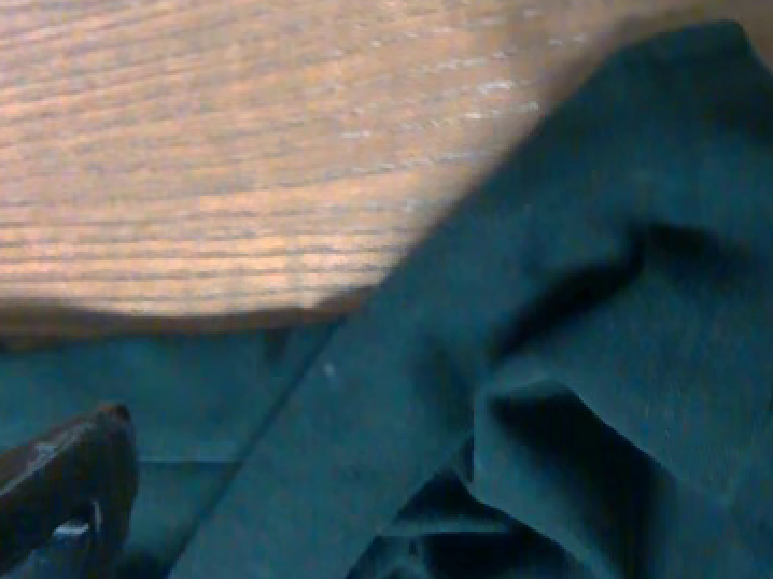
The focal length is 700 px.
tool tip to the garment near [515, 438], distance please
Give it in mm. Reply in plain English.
Around 64 millimeters to the garment.

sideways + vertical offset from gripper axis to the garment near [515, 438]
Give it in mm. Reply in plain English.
You'd move 10 millimeters right and 40 millimeters down.

